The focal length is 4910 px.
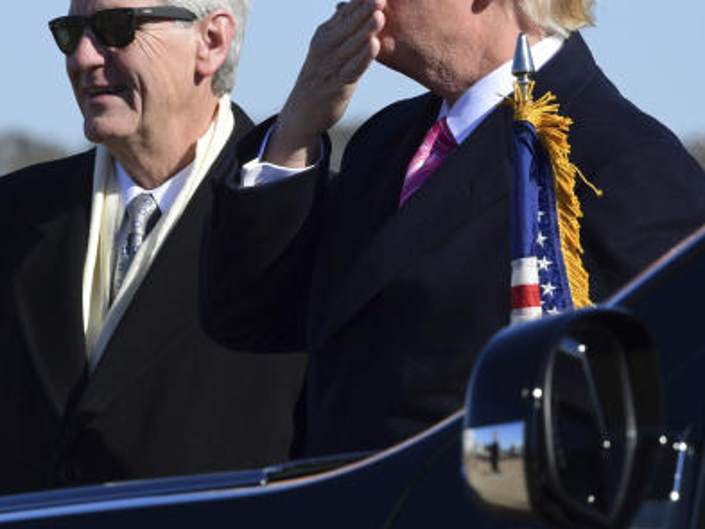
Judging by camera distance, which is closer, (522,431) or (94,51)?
(522,431)

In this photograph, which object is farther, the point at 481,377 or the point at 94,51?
the point at 94,51

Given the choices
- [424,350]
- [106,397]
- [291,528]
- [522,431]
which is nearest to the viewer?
[522,431]

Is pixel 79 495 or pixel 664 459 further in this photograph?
pixel 79 495

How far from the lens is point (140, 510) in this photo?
484 cm

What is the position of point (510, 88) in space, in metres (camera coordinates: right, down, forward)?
(0.23, -0.26, 7.29)

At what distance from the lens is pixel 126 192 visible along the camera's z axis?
9326 mm

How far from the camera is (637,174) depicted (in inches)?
267

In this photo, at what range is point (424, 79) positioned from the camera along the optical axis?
7.46 metres

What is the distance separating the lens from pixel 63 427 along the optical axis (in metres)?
8.76

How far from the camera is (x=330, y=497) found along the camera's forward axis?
15.1 ft

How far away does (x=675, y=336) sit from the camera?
4.23 m

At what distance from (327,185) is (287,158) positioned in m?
0.14

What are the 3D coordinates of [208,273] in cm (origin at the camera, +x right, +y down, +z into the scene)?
(-22, 1, 755)

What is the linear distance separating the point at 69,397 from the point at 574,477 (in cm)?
492

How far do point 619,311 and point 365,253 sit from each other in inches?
112

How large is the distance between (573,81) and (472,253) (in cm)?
50

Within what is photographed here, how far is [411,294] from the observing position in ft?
22.0

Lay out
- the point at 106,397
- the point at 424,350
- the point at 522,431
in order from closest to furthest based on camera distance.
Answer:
the point at 522,431, the point at 424,350, the point at 106,397

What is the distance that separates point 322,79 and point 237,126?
7.03 ft

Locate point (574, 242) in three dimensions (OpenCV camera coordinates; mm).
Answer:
(296, -29, 6545)

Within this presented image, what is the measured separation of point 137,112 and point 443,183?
2436 millimetres

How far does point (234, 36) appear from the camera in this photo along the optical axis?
956cm
